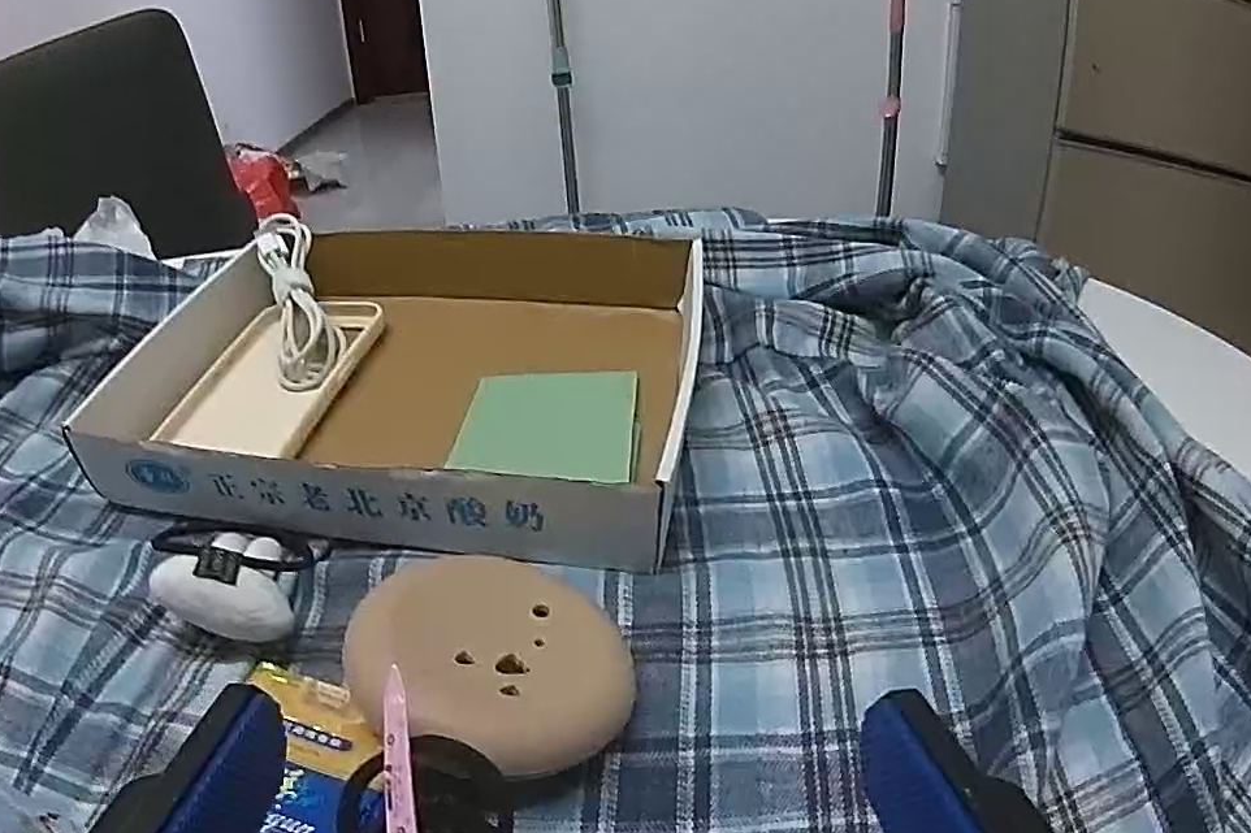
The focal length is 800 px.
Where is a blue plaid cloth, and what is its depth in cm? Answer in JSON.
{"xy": [830, 520], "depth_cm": 28.0}
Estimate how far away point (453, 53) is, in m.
1.289
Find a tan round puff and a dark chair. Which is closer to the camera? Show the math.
Tan round puff: at (492, 663), depth ≈ 21.2 cm
Dark chair: at (89, 130), depth ≈ 89.1 cm
Depths: 21.2 < 89.1
Closer: tan round puff
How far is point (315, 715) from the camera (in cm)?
20.8
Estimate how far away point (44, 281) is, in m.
0.374
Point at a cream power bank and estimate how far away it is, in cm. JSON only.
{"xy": [271, 390], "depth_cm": 35.6}
